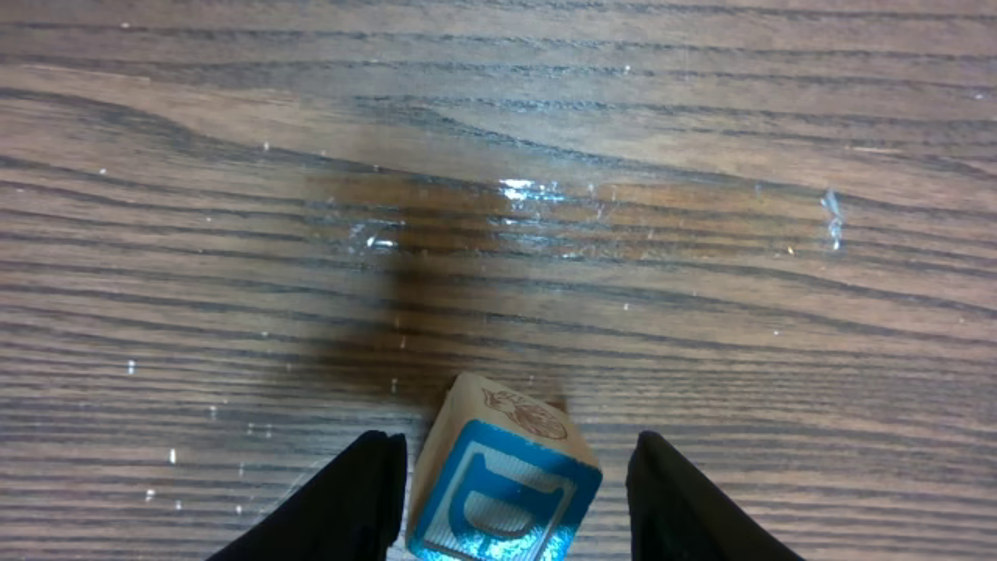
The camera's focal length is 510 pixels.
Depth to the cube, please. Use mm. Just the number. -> 87
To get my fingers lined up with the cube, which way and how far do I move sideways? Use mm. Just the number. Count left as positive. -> -2
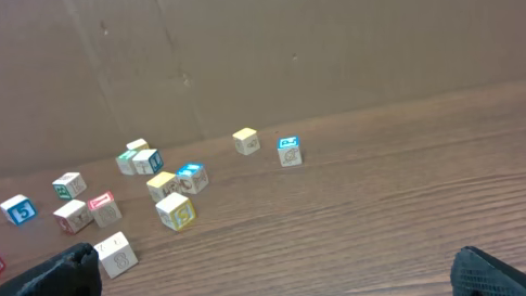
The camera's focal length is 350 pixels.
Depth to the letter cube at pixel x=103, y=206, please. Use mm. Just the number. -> 451
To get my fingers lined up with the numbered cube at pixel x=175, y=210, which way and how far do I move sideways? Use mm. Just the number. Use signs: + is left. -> 128
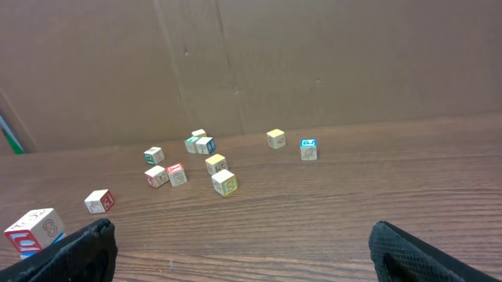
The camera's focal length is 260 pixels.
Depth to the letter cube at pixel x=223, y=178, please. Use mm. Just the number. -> 427
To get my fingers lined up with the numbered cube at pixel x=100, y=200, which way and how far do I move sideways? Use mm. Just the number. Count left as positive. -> 262
